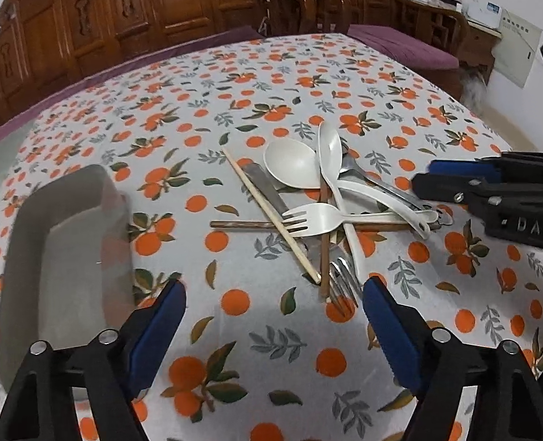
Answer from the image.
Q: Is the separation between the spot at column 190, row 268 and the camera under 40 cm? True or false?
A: True.
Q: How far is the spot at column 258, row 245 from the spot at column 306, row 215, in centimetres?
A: 4.6 cm.
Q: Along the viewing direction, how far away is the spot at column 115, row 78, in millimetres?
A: 502 mm.
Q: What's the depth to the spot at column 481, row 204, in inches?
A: 4.3 in.
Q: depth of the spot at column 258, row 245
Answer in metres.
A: 0.222 m.
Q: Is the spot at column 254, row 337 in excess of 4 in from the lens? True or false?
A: True.
